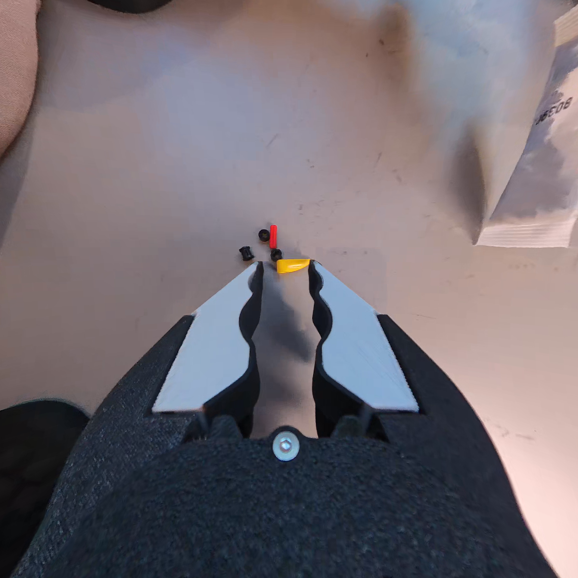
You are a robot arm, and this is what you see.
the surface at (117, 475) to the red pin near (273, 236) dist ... 0.135 metres
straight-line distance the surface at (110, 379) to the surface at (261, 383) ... 0.095 metres
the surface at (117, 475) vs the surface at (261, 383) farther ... the surface at (261, 383)
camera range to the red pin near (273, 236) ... 0.161 metres
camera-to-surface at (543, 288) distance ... 0.162 metres
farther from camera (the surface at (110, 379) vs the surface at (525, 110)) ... the surface at (525, 110)
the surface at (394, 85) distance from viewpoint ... 0.181 metres
